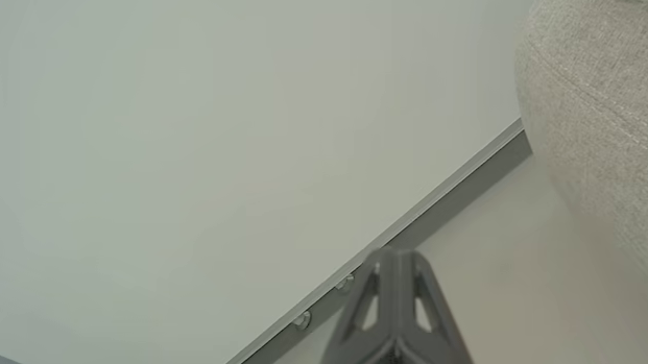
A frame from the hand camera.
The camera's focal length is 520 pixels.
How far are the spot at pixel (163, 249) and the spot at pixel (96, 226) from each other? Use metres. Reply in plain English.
Measured point to point, the spot at pixel (163, 249) and the spot at pixel (96, 226) are 0.088 m apart.
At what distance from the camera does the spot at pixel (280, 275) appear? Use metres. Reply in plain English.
Looking through the camera, the spot at pixel (280, 275) is about 0.777 m away.
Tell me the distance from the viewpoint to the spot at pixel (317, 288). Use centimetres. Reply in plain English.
Relative to the camera, the spot at pixel (317, 288) sits at a depth of 80.2 cm.
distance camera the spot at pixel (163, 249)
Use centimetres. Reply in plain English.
From where the picture was taken, the spot at pixel (163, 249) is about 72.9 cm away.
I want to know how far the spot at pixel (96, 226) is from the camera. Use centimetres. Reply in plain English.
The depth of the spot at pixel (96, 226) is 69.7 cm.
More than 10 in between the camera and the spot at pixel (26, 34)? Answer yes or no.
Yes
